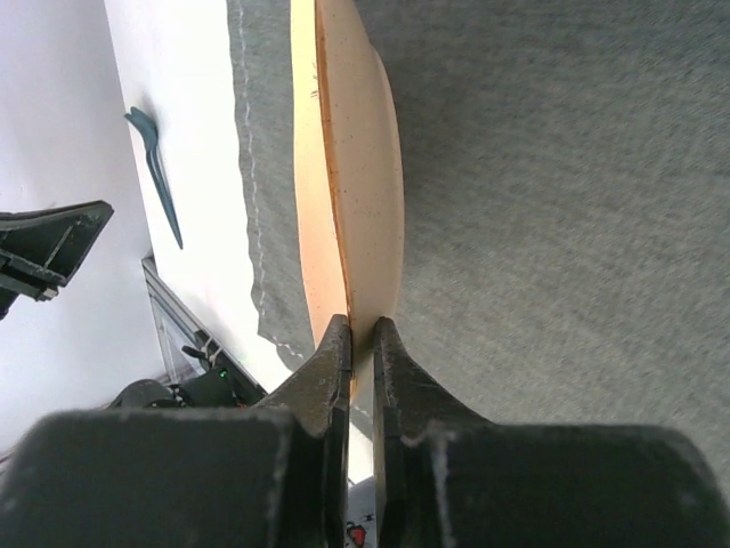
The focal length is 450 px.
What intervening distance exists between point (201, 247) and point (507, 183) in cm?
42.7

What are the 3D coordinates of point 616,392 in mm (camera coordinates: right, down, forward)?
(120, 57, 215)

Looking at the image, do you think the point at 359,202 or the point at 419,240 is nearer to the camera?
the point at 359,202

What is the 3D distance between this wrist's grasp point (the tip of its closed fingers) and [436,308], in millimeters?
145

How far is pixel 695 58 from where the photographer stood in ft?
0.505

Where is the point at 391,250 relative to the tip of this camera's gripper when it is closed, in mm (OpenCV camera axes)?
(10, -25, 6)

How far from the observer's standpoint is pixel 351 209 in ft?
0.458

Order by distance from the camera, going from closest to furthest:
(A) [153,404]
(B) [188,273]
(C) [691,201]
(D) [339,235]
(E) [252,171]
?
(D) [339,235] → (C) [691,201] → (E) [252,171] → (A) [153,404] → (B) [188,273]

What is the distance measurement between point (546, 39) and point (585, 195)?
0.068m

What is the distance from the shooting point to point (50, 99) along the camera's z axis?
0.583 m

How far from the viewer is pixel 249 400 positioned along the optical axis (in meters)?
0.568

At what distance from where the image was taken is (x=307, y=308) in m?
0.406

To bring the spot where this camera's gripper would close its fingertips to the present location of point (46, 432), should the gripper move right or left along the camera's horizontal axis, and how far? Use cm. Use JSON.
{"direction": "left", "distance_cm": 2.2}

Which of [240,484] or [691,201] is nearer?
[240,484]

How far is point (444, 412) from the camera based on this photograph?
7.4 cm

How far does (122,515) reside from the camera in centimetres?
3.0

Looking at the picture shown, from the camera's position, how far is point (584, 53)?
17.8 centimetres

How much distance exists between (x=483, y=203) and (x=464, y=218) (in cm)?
1.5

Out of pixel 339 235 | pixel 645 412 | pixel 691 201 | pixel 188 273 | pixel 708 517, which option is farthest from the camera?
pixel 188 273

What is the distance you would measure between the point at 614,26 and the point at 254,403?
0.525 metres

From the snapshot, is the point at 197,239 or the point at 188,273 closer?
the point at 197,239

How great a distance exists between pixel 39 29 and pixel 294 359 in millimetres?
516

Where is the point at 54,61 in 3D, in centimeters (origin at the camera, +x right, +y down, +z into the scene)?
(-40.4, -27.3, 56.6)

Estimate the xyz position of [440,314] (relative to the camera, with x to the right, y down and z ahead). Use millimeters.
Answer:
(46, 26, 285)

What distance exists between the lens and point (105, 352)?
2.656ft

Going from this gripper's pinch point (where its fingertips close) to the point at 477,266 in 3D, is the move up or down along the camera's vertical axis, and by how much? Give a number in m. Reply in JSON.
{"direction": "up", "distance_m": 0.021}

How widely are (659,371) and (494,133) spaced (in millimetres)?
133
